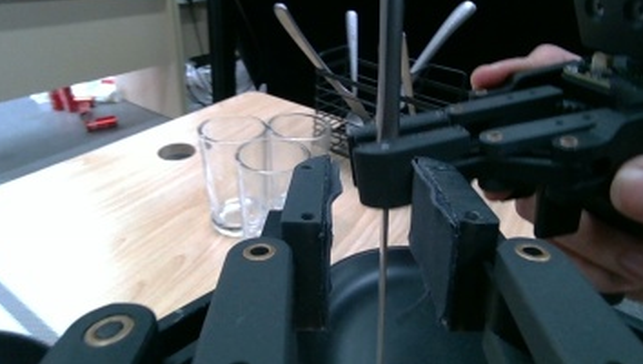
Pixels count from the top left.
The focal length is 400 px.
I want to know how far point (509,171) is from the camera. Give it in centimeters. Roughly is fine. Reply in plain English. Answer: Close to 13 centimeters.
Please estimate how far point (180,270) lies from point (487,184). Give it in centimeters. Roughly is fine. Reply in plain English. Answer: Close to 31 centimeters.
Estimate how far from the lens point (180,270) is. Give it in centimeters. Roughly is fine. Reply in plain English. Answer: Its depth is about 37 centimeters.
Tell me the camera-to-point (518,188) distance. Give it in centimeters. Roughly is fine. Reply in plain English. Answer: 14 centimeters from the camera.
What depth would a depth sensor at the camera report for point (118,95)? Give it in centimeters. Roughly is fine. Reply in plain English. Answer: The depth is 234 centimeters.
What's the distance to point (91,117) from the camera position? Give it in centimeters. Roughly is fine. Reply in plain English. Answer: I'd say 210 centimeters.
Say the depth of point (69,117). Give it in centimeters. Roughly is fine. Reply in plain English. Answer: Its depth is about 209 centimeters.
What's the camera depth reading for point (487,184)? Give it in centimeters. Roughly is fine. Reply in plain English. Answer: The depth is 14 centimeters.
